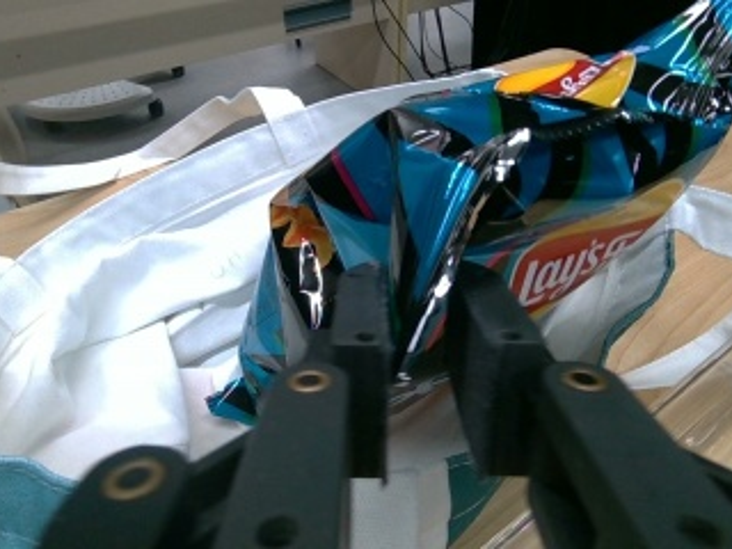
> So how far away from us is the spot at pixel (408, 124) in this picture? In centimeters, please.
10 cm
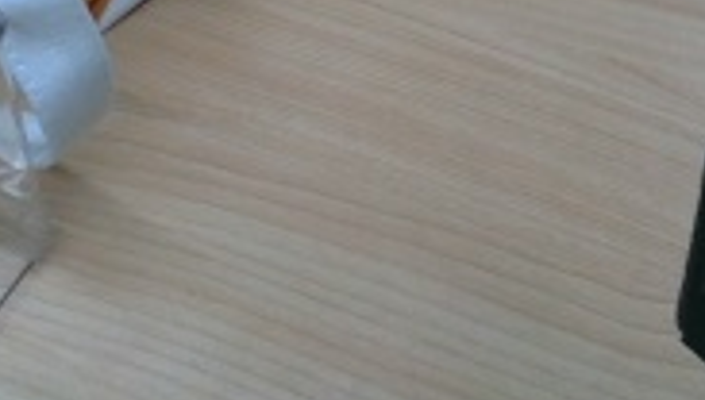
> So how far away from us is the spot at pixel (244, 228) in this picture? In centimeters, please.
24 cm
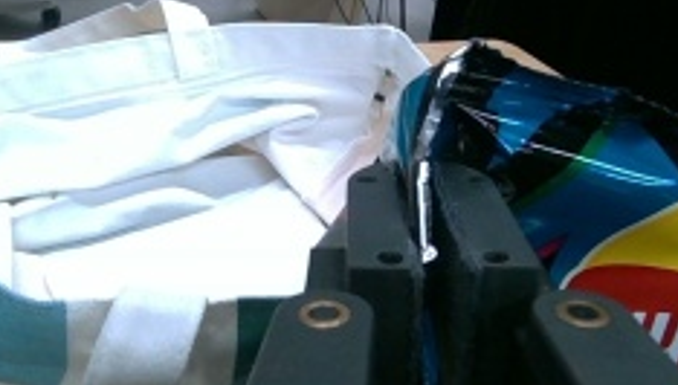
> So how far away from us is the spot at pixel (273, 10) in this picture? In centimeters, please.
204 cm
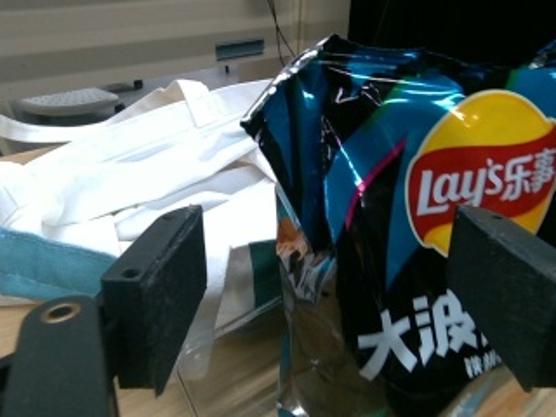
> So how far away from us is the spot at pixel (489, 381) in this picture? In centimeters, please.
12 cm
